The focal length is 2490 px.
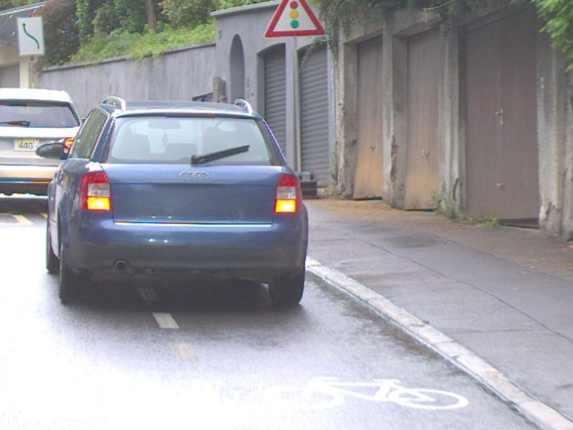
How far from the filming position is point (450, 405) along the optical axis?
489 inches

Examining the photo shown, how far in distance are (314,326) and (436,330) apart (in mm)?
890

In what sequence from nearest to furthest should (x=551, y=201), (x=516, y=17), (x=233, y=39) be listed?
(x=551, y=201), (x=516, y=17), (x=233, y=39)

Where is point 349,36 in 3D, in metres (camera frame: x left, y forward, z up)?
(-0.83, 32.98, 2.34)

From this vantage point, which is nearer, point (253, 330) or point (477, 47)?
point (253, 330)

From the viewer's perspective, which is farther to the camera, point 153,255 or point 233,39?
point 233,39

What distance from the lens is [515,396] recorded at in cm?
1284

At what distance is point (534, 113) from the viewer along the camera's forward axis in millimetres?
24342

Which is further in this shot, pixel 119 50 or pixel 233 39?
pixel 119 50

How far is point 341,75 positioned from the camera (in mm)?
35345

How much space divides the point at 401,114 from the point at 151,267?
14963 millimetres

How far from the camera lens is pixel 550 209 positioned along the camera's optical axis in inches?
926

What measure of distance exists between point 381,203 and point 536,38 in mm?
6355

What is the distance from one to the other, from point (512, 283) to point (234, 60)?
79.4 ft

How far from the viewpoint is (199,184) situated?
16.6 metres

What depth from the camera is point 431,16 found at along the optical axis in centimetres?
2892

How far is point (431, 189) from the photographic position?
29.7 metres

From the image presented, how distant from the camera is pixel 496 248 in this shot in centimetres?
2197

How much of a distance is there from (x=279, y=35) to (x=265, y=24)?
1127 millimetres

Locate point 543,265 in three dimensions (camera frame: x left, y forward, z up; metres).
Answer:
(-2.08, 20.25, -0.40)

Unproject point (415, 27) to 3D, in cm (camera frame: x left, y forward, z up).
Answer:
(-155, 2991, 224)

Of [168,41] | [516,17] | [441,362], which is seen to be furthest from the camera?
[168,41]

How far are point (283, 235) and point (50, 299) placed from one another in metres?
2.10
